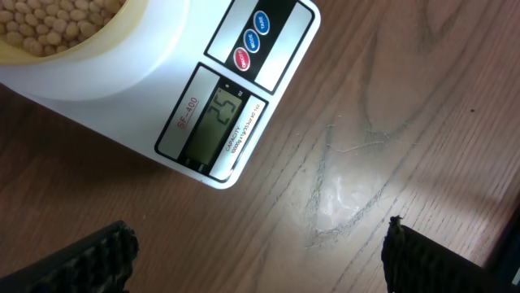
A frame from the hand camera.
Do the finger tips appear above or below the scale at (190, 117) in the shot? below
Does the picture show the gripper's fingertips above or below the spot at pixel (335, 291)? above
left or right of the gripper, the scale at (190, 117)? left
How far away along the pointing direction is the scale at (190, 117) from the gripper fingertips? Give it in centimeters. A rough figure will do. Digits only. 10
